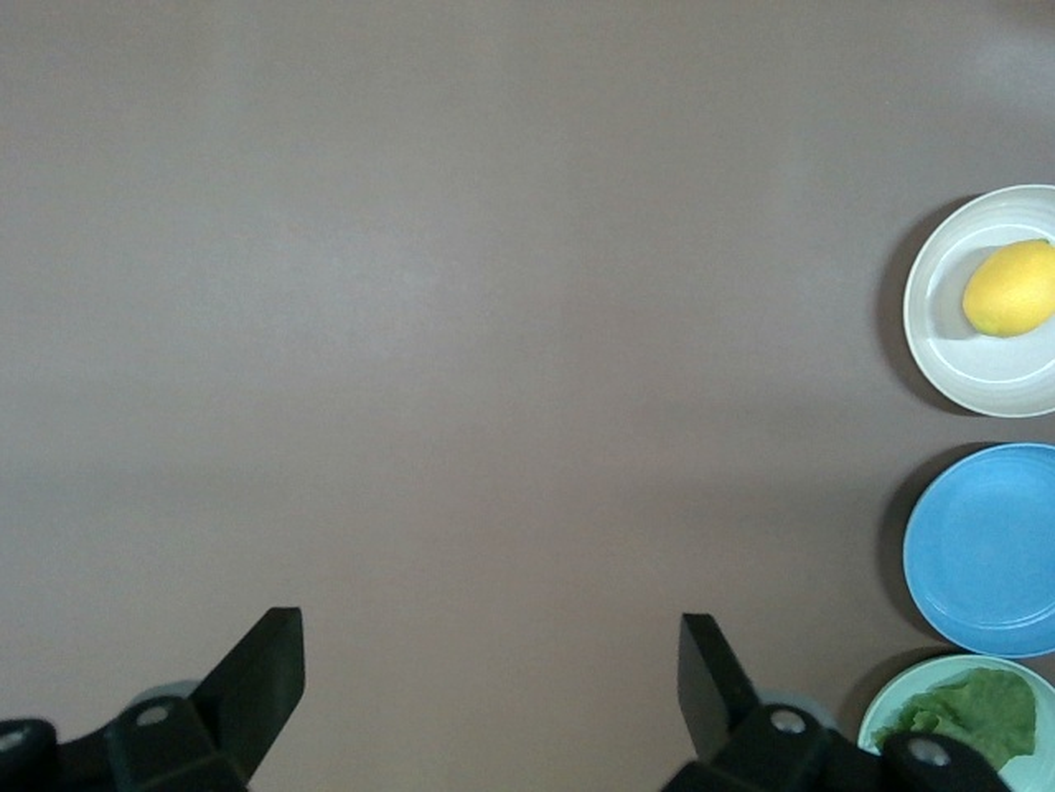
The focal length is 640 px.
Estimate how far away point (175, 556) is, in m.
0.632
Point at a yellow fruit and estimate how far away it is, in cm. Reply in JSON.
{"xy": [1009, 296], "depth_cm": 50.1}
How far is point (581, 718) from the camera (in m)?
0.625
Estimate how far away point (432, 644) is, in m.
0.626
